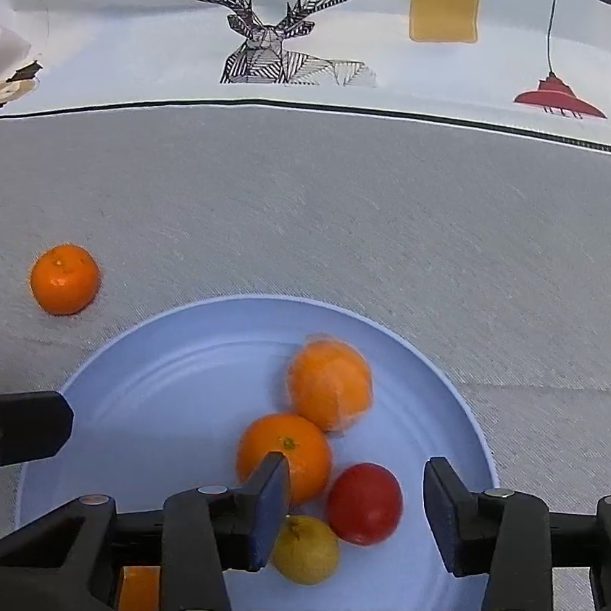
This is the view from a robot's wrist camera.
- Measure the width of the red tomato from the image. [cm] Return JSON.
- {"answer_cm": 3.1}
- Work out how far the plate is from the camera's viewpoint. [cm] Return JSON.
- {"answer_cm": 24.2}
